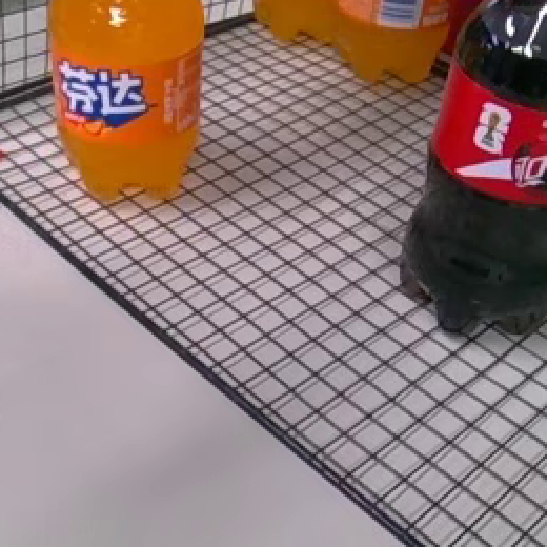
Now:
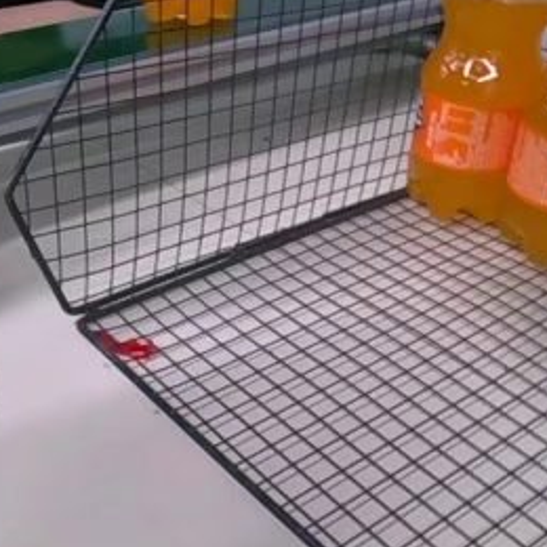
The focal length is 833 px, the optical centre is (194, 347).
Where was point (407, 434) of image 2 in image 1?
[221, 221]
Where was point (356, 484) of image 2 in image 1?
[170, 262]
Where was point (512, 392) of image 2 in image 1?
[319, 186]
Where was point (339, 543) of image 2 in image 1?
[150, 307]
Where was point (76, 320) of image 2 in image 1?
out of view
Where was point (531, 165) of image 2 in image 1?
out of view
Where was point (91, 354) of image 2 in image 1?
out of view
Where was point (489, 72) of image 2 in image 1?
out of view
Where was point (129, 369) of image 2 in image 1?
out of view
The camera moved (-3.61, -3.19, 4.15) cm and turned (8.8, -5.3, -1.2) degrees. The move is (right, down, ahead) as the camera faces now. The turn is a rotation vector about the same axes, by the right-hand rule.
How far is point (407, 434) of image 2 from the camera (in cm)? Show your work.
Match in image 1: (221, 221)
Lens distortion: small
Without the rotation = (221, 221) rotated by (-8.8, 5.3, 1.2) degrees = (299, 351)
Shift in x = 299 - 407 = -108 px
Pixels from centre = 299 - 194 = 105 px
Depth = (focal length * move right - pixels from centre * move ahead) / shift = (833 * (-3.61) - 105 * 4.15) / (-108) = (-3007.13 - 435.75) / (-108) = -3442.88 / (-108) = 31.9 cm
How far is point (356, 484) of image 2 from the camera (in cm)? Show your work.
Match in image 1: (170, 262)
Lens distortion: small
Without the rotation = (170, 262) rotated by (-8.8, 5.3, 1.2) degrees = (248, 391)
Shift in x = 248 - 356 = -108 px
Pixels from centre = 248 - 194 = 54 px
Depth = (focal length * move right - pixels from centre * move ahead) / shift = (833 * (-3.61) - 54 * 4.15) / (-108) = (-3007.13 - 224.1) / (-108) = -3231.23 / (-108) = 29.9 cm
